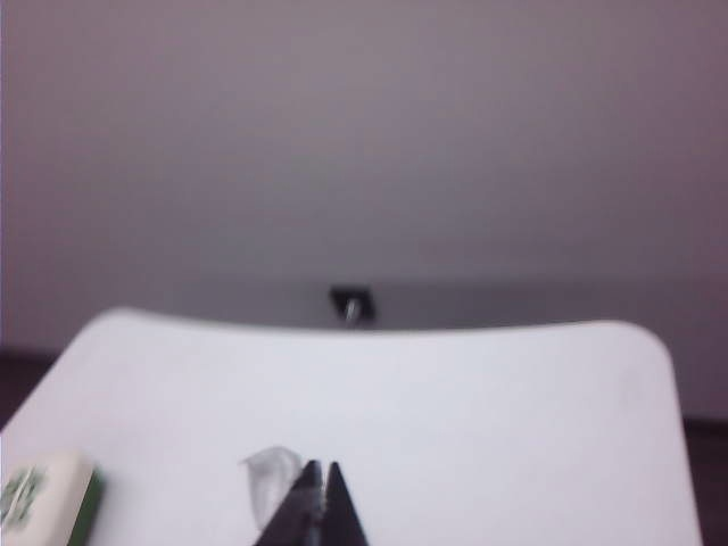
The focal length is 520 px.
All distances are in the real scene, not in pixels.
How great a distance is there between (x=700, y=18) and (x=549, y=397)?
47.7 cm

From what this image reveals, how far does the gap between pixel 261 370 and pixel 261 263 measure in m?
0.52

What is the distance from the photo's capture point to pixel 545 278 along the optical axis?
0.91 meters

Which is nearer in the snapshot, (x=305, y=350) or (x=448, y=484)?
(x=448, y=484)

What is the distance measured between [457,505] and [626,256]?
22.66 inches

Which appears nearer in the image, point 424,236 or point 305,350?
point 305,350

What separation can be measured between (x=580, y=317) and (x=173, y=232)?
83.5 cm

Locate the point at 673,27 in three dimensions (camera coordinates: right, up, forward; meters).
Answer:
(0.358, 0.288, 0.611)

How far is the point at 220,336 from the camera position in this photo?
2.174ft

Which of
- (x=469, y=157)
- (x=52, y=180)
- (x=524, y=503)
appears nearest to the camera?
(x=524, y=503)

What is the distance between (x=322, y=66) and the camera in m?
0.77

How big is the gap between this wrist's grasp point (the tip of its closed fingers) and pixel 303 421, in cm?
45.7

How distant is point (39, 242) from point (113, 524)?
993 mm

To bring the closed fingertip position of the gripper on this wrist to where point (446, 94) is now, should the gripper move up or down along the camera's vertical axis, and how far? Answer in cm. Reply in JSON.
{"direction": "up", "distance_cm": 28.9}

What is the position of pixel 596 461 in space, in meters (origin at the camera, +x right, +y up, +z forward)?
(0.186, -0.156, 0.428)

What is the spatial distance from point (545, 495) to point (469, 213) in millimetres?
526

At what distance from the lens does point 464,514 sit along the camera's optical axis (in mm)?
423

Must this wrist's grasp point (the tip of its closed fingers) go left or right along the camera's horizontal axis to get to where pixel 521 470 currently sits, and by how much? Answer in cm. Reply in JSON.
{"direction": "right", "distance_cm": 13.6}

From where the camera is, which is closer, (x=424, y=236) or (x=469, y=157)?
(x=469, y=157)

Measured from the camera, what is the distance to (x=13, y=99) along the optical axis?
3.194 feet

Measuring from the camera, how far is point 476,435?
1.559 feet

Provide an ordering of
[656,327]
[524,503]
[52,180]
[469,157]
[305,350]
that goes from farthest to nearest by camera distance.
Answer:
[52,180]
[656,327]
[469,157]
[305,350]
[524,503]

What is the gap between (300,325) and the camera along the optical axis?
3.934ft

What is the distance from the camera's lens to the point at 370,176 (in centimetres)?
87.2

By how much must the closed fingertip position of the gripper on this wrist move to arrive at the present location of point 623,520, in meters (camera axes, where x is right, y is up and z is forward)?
(0.198, -0.149, 0.293)

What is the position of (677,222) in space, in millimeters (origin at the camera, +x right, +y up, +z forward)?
(458, 73, 776)

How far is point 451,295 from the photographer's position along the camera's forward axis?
3.288 feet
